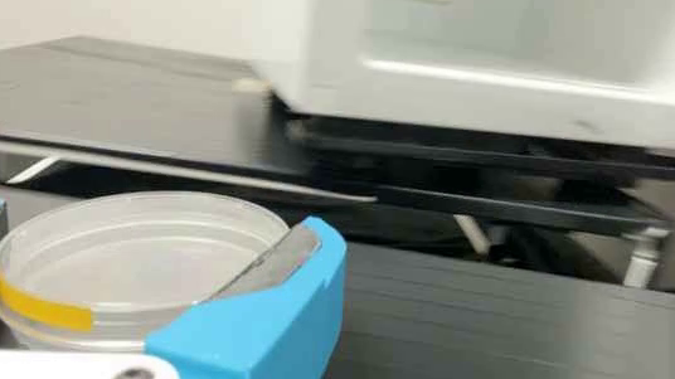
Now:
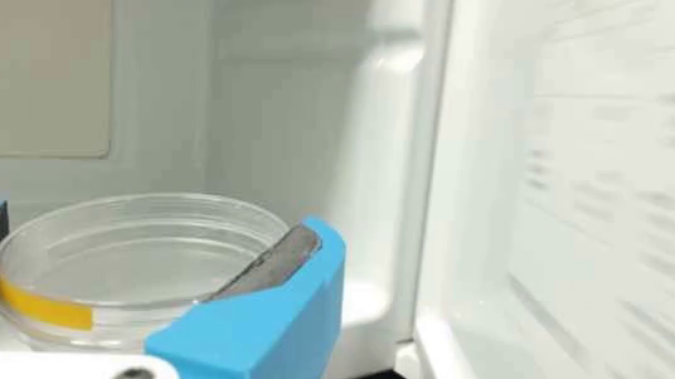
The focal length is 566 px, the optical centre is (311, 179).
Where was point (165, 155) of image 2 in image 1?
[488, 2]
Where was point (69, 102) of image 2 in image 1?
out of view
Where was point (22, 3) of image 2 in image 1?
out of view
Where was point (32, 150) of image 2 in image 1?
out of view
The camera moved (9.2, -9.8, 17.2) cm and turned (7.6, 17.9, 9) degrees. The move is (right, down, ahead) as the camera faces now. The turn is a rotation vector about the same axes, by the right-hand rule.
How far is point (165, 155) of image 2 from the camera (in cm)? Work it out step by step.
Match in image 1: (488, 2)
Lens distortion: small
Corrected for the turn = (488, 2) rotated by (-7.6, -17.9, -9) degrees = (282, 77)
Shift in x = 282 - 165 = 117 px
Pixels from centre = 282 - 311 = -29 px
Depth = (focal length * move right - pixels from centre * move ahead) / shift = (566 * 9.2 - (-29) * 17.2) / 117 = (5207.2 - (-498.8)) / 117 = 5706 / 117 = 48.8 cm
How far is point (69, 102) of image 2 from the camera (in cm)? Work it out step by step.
Match in image 1: out of view, so can't triangulate
Depth by eye ≈ 45.3 cm
